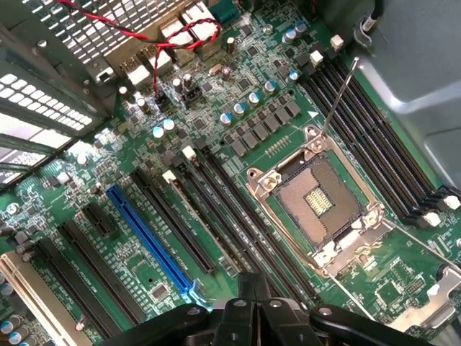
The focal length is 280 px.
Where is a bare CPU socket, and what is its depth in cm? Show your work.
Pixel: (317, 202)
Edges: (280, 231), (358, 173)
Size in pixels = √((358 − 280)² + (231 − 173)²) = 97 px
True size ≈ 7.8 cm
Distance from the camera = focal length × true size ÷ size in pixels = 280 × 7.8 ÷ 97 = 22.5 cm
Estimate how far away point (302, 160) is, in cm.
21.8
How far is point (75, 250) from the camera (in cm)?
19.2
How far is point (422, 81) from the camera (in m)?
0.190
